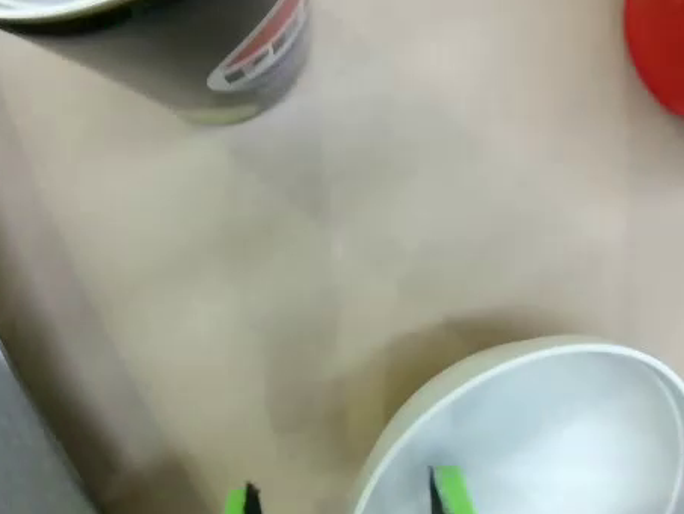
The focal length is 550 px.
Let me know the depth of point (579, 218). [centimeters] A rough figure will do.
The camera is 18 centimeters from point (579, 218).
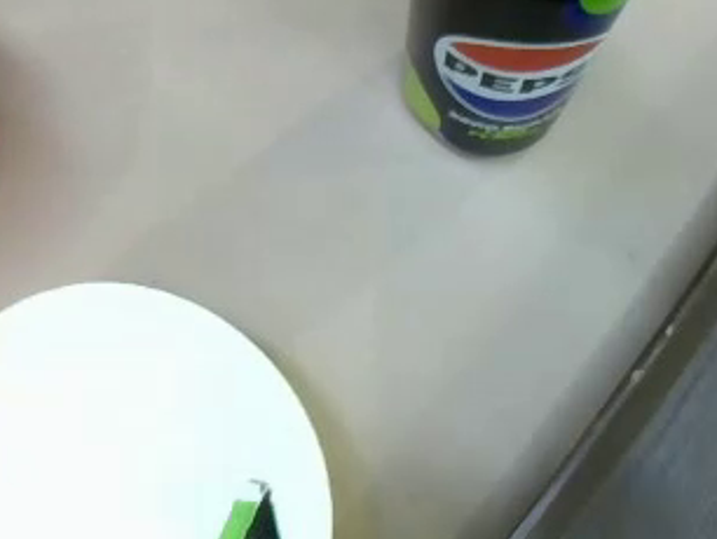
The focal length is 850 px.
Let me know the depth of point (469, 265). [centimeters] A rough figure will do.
The camera is 25 centimeters from point (469, 265).
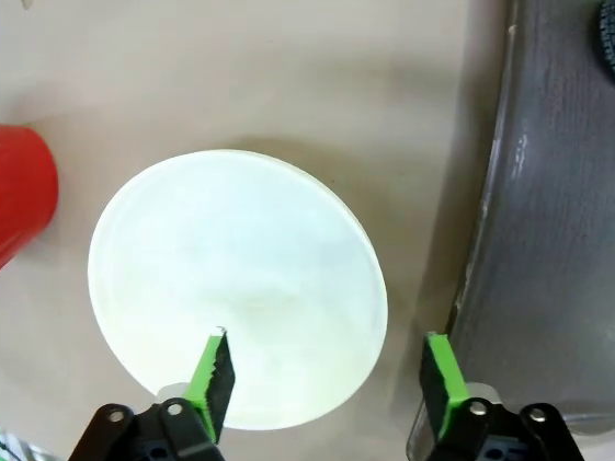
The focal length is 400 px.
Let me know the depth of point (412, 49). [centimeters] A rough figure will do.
The camera is 15 centimeters from point (412, 49).
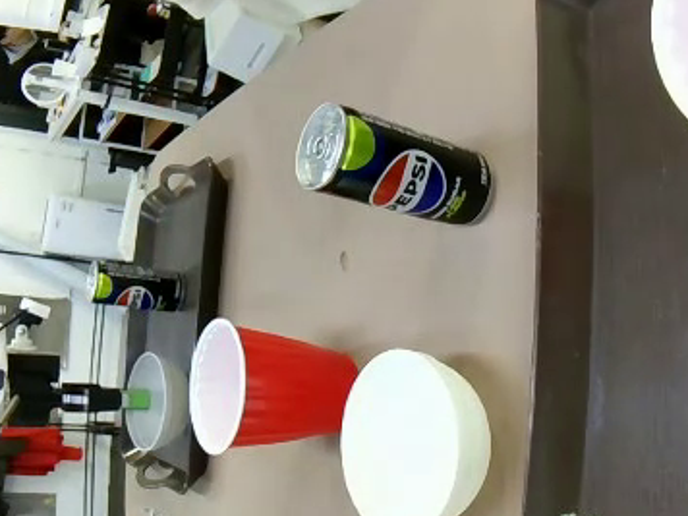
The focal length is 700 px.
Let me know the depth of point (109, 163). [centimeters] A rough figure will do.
The camera is 489 centimeters from point (109, 163).
